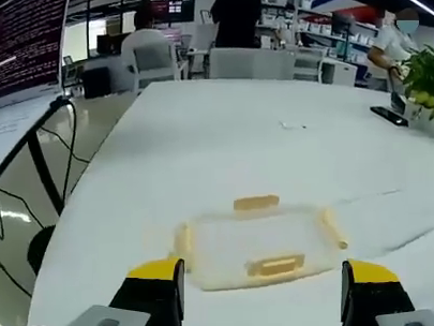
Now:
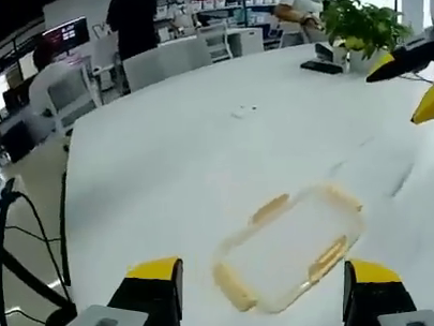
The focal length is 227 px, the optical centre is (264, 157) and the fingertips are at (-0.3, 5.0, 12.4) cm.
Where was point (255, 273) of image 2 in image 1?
[209, 249]
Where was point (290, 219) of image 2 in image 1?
[271, 223]
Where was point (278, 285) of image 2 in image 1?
[219, 269]
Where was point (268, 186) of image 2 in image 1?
[271, 189]
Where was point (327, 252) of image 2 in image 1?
[276, 260]
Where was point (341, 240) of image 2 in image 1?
[297, 257]
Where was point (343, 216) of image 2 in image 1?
[322, 244]
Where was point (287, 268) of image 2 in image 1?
[233, 258]
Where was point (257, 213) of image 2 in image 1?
[240, 201]
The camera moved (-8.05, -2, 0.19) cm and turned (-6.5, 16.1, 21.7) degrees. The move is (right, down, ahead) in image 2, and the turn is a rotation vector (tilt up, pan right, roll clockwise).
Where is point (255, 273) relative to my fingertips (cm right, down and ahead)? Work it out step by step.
Match in image 1: (209, 249)
Lens distortion: noticeable, but triangulation still works here
Corrected for the turn = (209, 249) rotated by (6.5, -16.1, -21.7) degrees = (177, 254)
Disparity in x = 177 - 255 = -78 px
Pixels from centre = 177 - 264 = -87 px
Depth = (focal length × move right - pixels from centre × move ahead) / disparity = (227 × (-8.05) - (-87) × 0.19) / (-78) = (-1827.35 - (-16.53)) / (-78) = -1810.82 / (-78) = 23.2 cm
Right of the camera ≈ -1.0 cm
Down from the camera ≈ 13.0 cm
From the fingertips = (right, down, depth) - fingertips = (-1.0, 13.0, 23.2) - (-0.3, 5.0, 12.4) = (-0.7, 8.0, 10.8) cm
Is that point where the fingertips would close? no
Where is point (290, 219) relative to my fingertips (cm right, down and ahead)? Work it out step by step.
Match in image 1: (271, 223)
Lens distortion: small
Corrected for the turn = (271, 223) rotated by (6.5, -16.1, -21.7) degrees = (227, 202)
Disparity in x = 227 - 290 = -63 px
Pixels from centre = 227 - 264 = -37 px
Depth = (focal length × move right - pixels from centre × move ahead) / disparity = (227 × (-8.05) - (-37) × 0.19) / (-63) = (-1827.35 - (-7.03)) / (-63) = -1820.32 / (-63) = 28.9 cm
Right of the camera ≈ 3.4 cm
Down from the camera ≈ 8.1 cm
From the fingertips = (right, down, depth) - fingertips = (3.4, 8.1, 28.9) - (-0.3, 5.0, 12.4) = (3.7, 3.1, 16.5) cm
Is that point where the fingertips would close? no
